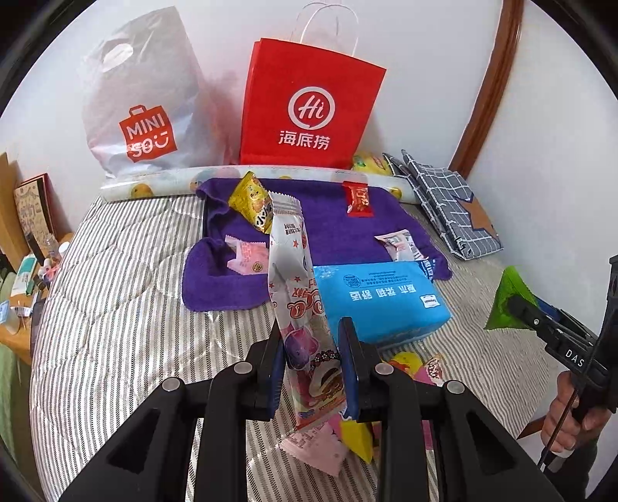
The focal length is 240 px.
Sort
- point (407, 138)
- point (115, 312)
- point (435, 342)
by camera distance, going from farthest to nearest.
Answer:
point (407, 138)
point (435, 342)
point (115, 312)

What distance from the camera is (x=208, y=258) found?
0.741ft

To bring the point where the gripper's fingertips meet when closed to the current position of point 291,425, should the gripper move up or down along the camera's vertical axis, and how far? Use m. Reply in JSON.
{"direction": "down", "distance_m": 0.102}

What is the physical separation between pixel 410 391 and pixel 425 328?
6.93 inches

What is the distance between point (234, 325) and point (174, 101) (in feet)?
1.05

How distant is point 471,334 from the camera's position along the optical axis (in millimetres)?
284

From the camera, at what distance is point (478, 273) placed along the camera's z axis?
1.319 feet

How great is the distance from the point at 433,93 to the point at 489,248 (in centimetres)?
45.2

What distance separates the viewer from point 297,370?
97mm

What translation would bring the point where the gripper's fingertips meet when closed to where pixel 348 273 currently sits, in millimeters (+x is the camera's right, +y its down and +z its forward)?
(33, -25, 93)

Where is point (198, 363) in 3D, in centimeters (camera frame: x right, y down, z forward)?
(-10.5, 9.1, 18.4)

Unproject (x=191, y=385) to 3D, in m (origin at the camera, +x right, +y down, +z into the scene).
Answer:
(-0.044, 0.044, 0.069)

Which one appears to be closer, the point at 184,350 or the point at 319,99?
the point at 184,350

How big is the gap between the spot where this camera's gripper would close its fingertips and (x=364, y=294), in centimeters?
9.1

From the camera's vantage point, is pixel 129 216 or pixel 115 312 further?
pixel 129 216

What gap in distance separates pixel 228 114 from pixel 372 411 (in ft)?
1.78

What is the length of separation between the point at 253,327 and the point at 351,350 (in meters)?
0.16

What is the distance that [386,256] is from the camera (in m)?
0.35

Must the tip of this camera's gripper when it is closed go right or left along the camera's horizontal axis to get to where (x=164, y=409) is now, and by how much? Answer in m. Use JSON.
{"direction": "left", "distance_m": 0.044}

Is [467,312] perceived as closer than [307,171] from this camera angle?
Yes

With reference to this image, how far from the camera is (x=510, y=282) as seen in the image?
16.4 cm

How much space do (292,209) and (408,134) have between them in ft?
2.13

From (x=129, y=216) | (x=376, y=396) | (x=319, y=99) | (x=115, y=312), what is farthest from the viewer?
(x=319, y=99)

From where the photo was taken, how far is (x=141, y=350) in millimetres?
172

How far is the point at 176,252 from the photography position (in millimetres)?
266

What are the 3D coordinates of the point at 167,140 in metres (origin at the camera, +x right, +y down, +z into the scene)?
(-0.229, -0.192, 0.284)

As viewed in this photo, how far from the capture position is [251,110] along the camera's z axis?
330mm
